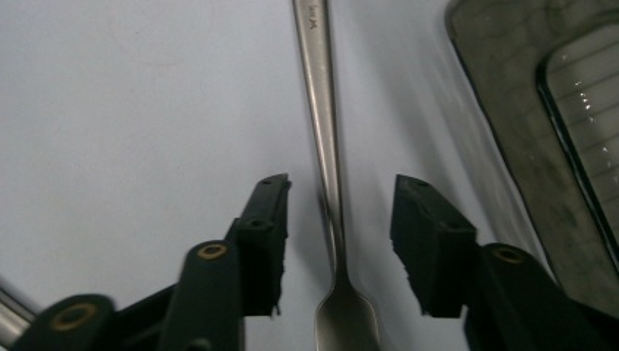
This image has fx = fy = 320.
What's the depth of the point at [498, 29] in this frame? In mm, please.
100 mm
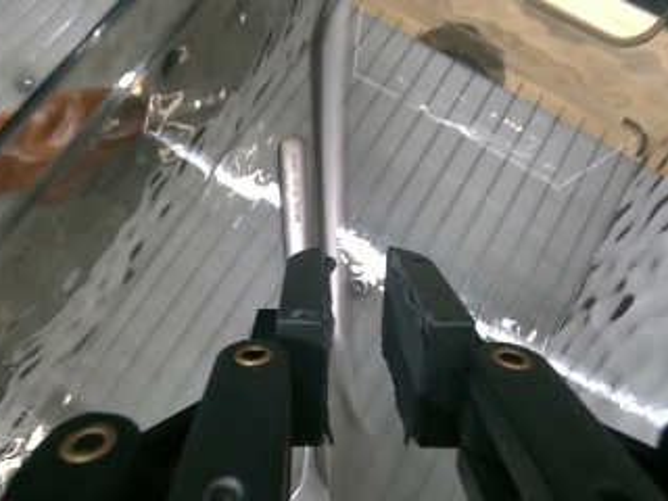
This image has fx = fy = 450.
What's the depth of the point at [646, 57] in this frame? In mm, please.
173 mm
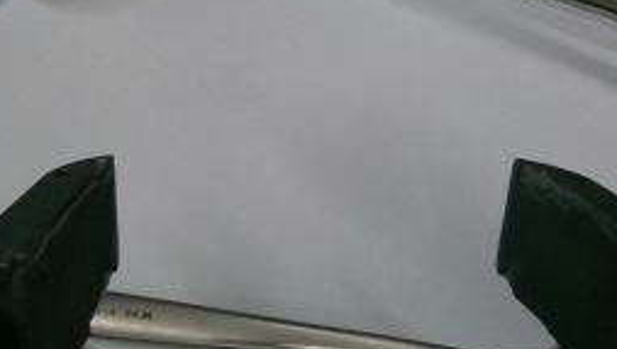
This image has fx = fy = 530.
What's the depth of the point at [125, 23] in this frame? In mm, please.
222 mm
